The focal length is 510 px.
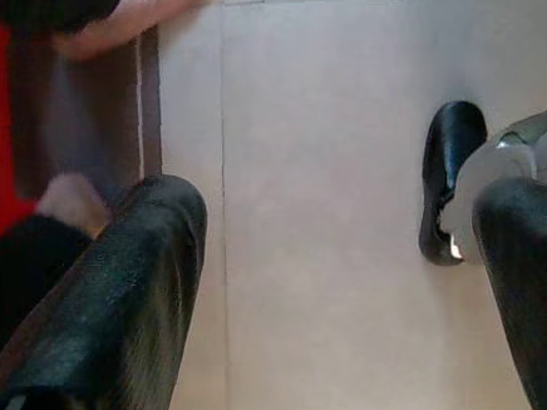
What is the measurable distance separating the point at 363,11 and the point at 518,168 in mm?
378

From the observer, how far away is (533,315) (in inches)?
3.03

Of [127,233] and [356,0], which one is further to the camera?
[356,0]

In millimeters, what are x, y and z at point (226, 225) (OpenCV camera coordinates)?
(-58, 25, 644)

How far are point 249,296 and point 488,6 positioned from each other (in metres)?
0.447

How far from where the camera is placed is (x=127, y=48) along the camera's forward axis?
623 millimetres

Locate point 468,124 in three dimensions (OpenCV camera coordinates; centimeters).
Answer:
(21.6, -8.9, 54.6)

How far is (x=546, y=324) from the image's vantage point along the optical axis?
0.239 ft

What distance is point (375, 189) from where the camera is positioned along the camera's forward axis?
603 mm

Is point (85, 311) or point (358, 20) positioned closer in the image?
point (85, 311)

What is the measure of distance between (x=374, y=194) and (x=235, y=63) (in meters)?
0.233

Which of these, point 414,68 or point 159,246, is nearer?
point 159,246

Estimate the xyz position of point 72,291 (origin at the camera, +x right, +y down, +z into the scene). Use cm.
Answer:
(-2.5, 1.1, 6.4)

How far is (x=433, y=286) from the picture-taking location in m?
0.604

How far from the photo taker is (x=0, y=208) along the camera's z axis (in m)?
0.609

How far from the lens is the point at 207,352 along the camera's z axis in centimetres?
66.7

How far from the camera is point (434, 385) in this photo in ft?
2.019

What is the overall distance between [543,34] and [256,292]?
0.454 m

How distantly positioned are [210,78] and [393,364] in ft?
1.372

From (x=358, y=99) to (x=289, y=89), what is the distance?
0.084m

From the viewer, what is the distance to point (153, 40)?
2.055ft
